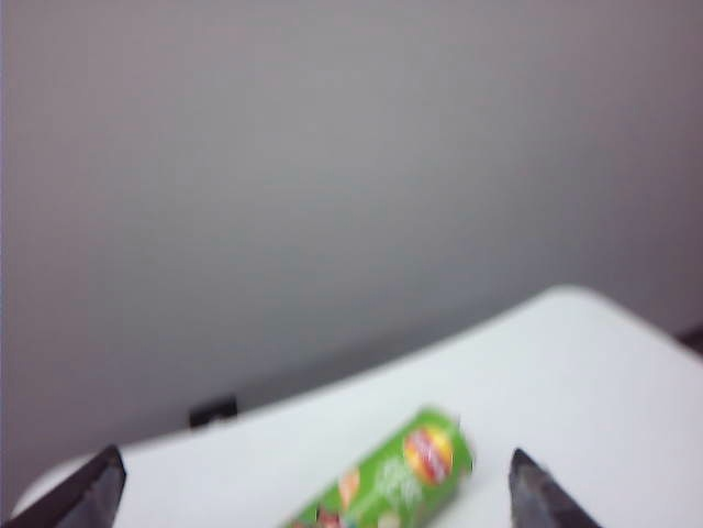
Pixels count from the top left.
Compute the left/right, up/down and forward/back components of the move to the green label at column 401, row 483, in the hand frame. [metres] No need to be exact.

0.04 m to the right / 0.25 m down / 0.19 m forward

